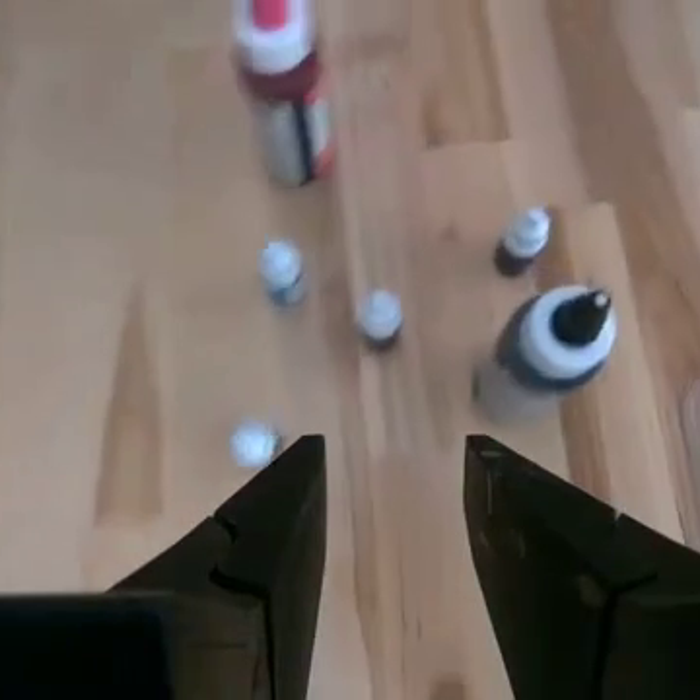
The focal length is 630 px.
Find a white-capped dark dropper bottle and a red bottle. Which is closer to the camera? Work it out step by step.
White-capped dark dropper bottle: at (557, 339), depth ~ 19.5 cm
Red bottle: at (277, 41), depth ~ 22.8 cm
Comparison: 19.5 < 22.8
Answer: white-capped dark dropper bottle
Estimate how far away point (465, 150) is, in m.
0.317
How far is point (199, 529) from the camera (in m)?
0.071
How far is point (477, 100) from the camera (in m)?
0.324
